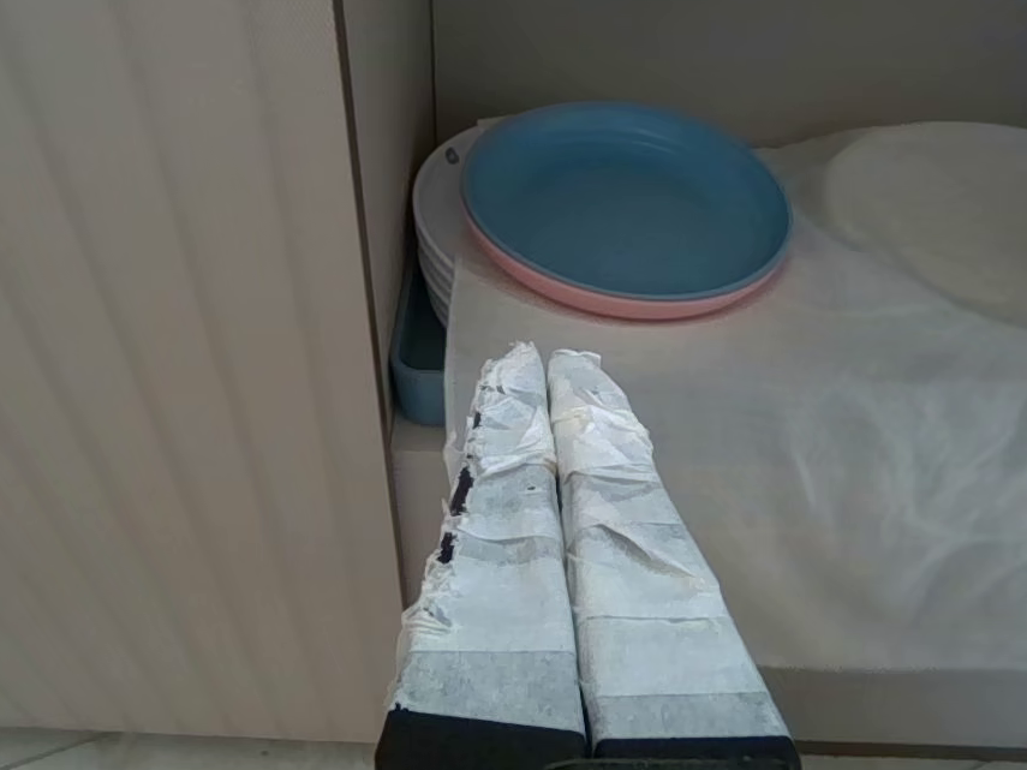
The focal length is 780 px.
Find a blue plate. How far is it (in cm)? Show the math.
Location: (628, 204)
Edges: (462, 173), (789, 228)
Span in the image = √((789 − 462)² + (228 − 173)²) = 332 px
Actual span ≈ 18.8 cm
Depth = focal length × actual span ÷ span in the image = 780 × 18.8 ÷ 332 = 44.2 cm
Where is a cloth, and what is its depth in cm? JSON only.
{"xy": [852, 488], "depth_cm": 42.0}
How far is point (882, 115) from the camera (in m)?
0.624
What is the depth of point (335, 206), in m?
0.291
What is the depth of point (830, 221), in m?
0.474
